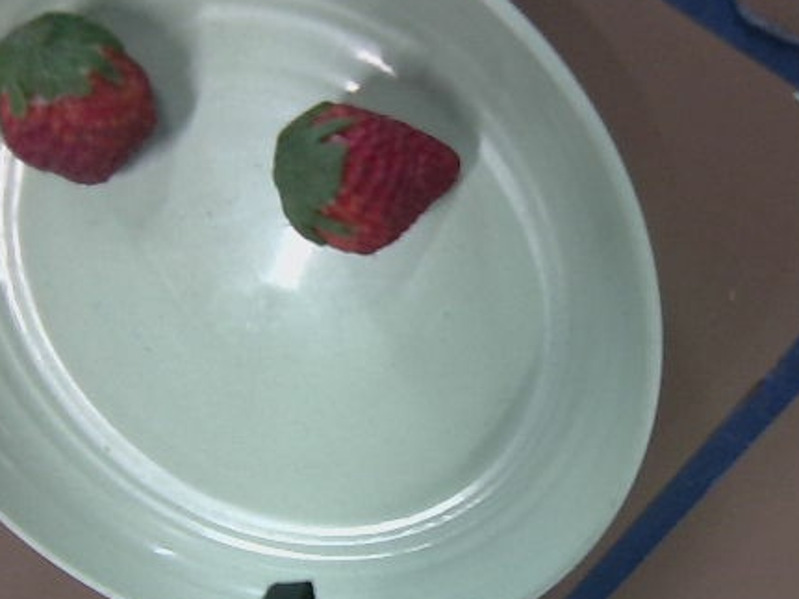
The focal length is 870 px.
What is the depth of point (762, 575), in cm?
24.0
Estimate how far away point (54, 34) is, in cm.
17.3
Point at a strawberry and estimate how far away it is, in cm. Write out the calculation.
Position in the image: (76, 110)
Edges: (12, 152), (120, 44)
Apparent span = sqrt((120 - 12)^2 + (152 - 44)^2) = 153 px
Physical span ≈ 3.1 cm
Distance = focal length * physical span / apparent span = 870 * 3.1 / 153 = 17.6 cm
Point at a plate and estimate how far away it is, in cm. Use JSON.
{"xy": [208, 407], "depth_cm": 23.4}
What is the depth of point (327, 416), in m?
0.229
